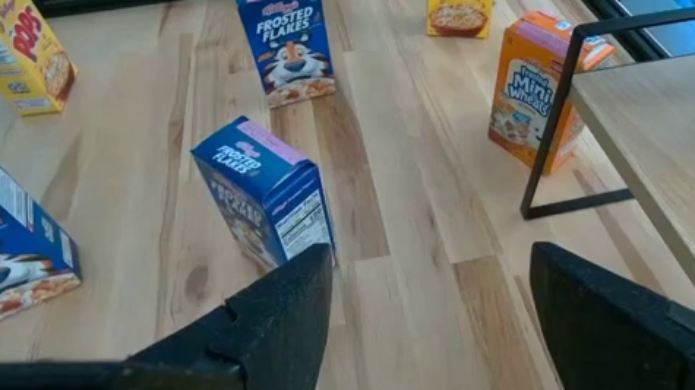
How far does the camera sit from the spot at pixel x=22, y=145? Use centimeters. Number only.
50.8
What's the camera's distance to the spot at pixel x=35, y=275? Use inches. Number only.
14.6
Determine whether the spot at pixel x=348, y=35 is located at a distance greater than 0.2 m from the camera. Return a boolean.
True
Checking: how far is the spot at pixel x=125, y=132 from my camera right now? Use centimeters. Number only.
50.6
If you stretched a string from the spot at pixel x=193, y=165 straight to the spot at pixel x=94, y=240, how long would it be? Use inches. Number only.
4.1
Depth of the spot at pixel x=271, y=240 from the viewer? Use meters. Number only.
0.307
